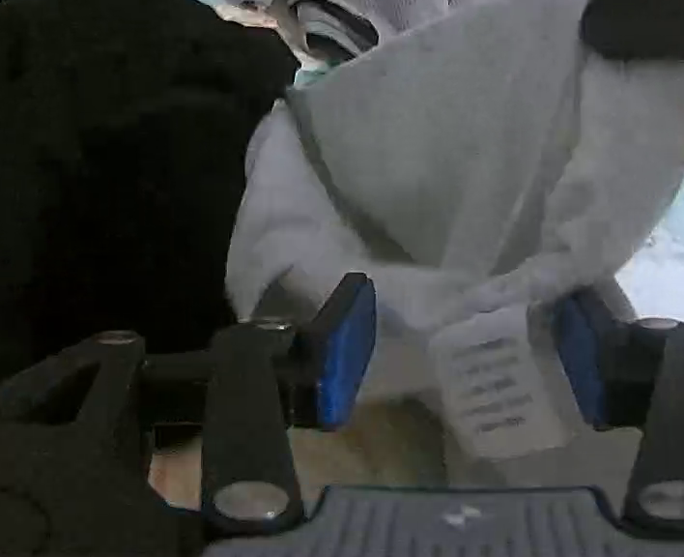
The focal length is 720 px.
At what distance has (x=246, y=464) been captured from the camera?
0.076 m

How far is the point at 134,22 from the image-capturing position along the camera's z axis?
310mm

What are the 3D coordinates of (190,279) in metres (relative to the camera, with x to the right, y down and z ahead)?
(-0.051, 0.002, 0.242)

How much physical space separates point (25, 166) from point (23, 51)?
0.395 feet

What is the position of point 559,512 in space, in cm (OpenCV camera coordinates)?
(2.0, 2.3, 6.5)

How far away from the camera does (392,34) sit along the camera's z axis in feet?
1.520

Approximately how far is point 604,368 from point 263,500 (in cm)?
5.6

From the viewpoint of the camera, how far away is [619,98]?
14.8cm

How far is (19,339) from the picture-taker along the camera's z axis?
0.652 feet

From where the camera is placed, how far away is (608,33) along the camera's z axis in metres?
0.144

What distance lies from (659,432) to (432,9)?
1.500 ft

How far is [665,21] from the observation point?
0.138 meters

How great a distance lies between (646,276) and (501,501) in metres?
0.345

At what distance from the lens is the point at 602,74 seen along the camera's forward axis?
14.9 centimetres

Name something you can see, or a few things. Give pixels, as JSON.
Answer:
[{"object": "pale blue garment", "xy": [478, 125]}]
